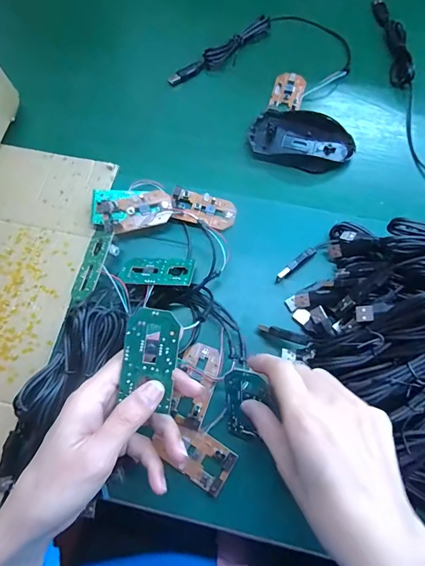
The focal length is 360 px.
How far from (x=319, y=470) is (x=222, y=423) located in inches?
4.81

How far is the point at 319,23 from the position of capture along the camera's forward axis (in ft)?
1.545

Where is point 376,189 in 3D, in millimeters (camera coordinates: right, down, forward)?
(177, -102, 393)

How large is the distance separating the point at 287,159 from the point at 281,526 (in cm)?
35.2

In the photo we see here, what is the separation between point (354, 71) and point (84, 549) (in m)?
0.646

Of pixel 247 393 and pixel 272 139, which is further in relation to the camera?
pixel 272 139

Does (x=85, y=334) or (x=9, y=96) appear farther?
(x=9, y=96)

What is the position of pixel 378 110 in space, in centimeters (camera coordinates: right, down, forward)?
(19.5, -20.2, 42.6)

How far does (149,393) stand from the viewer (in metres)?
0.233

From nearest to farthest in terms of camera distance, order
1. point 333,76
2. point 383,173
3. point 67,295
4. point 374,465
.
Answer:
point 374,465 → point 67,295 → point 383,173 → point 333,76

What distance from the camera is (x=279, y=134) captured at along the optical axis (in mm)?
410

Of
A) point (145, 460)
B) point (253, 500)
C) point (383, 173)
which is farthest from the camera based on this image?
point (383, 173)

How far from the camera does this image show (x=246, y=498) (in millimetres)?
292

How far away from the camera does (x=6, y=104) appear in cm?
39.7

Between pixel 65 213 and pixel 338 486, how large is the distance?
34.0 centimetres

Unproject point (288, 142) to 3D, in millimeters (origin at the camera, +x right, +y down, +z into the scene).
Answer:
(85, -158, 409)

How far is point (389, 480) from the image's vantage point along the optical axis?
0.203 m

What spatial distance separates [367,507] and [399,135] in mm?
385

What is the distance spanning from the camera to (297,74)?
1.438ft

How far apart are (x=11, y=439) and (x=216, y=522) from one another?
18.0 centimetres

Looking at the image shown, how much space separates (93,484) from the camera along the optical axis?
214mm

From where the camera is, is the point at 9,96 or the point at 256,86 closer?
the point at 9,96

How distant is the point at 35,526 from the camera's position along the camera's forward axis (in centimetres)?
20.6
